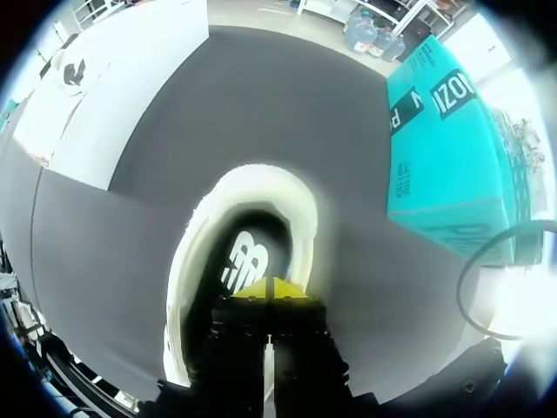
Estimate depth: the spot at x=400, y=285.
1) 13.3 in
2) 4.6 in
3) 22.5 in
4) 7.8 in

4

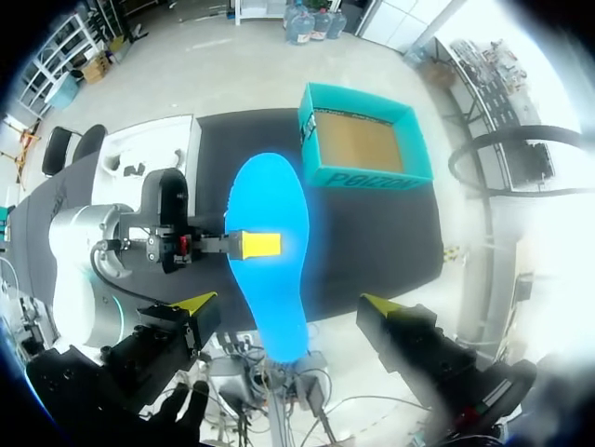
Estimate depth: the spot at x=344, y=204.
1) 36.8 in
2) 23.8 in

2

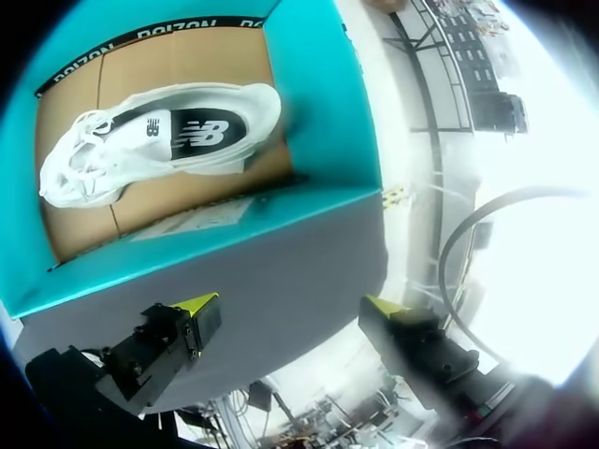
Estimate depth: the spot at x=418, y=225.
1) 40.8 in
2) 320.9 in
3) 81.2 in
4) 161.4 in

3

